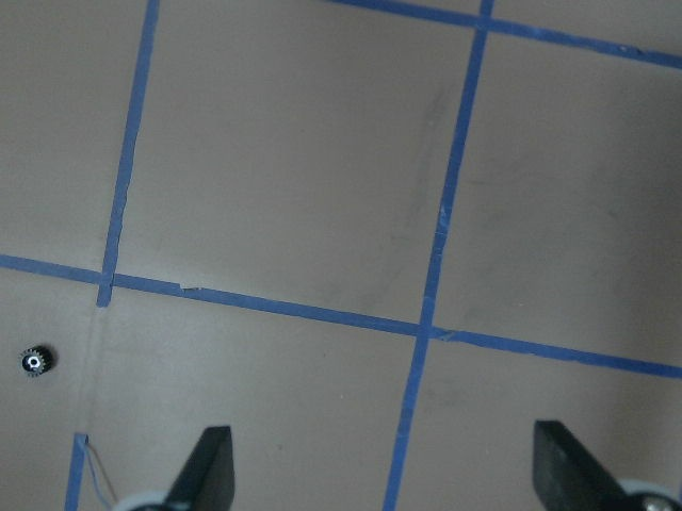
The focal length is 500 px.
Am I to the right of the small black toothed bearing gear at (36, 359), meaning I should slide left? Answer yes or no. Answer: yes
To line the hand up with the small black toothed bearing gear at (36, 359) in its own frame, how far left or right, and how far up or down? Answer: left by 9.6 inches / down by 1.7 inches
